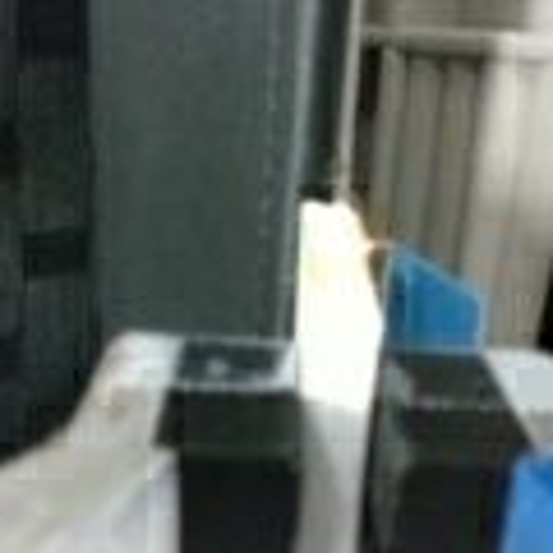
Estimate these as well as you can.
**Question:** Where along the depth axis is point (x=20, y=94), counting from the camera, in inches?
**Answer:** Roughly 13.5 in from the viewpoint.

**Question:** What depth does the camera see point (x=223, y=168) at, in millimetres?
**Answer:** Estimated at 232 mm.

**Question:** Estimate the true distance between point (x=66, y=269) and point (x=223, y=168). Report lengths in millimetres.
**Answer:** ~190 mm

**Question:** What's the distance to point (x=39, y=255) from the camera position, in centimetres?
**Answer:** Its depth is about 38.0 cm.

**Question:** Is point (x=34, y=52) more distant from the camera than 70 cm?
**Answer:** No.

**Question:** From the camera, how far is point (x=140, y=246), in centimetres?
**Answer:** I'd say 24.7 cm.

